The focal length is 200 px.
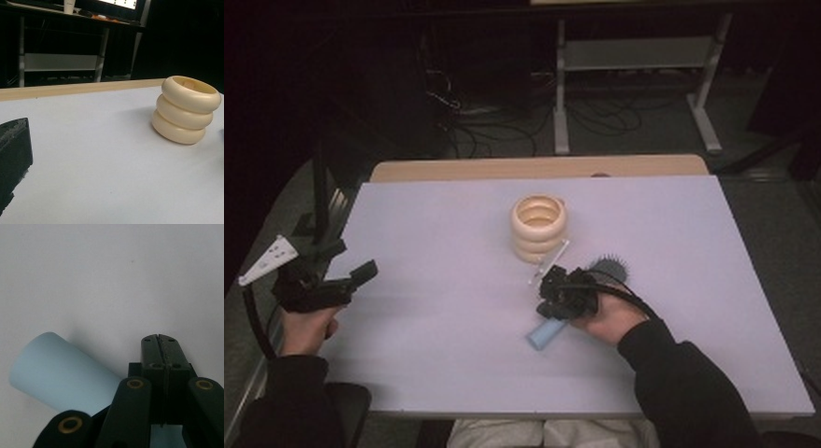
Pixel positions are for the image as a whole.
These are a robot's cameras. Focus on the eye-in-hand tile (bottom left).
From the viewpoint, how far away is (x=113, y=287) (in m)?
0.12

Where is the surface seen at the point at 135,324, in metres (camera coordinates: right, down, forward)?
(0.014, -0.007, 0.119)

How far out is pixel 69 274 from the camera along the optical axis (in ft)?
0.43

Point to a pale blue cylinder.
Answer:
[58,373]

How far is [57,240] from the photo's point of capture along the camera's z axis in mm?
138

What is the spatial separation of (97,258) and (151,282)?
38 mm

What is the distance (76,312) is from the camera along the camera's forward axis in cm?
12.5

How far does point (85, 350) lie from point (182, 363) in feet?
0.20

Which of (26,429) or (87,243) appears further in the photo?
(87,243)

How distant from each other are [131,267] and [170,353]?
0.07 metres

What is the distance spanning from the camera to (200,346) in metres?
0.11

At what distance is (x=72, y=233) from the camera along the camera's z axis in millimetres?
138

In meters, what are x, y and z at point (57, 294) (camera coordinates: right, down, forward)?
(-0.033, -0.025, 0.129)

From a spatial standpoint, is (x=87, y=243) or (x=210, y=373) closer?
(x=210, y=373)

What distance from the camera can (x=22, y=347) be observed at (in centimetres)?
12.4

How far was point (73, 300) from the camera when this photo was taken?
0.13m

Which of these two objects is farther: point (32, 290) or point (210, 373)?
point (32, 290)
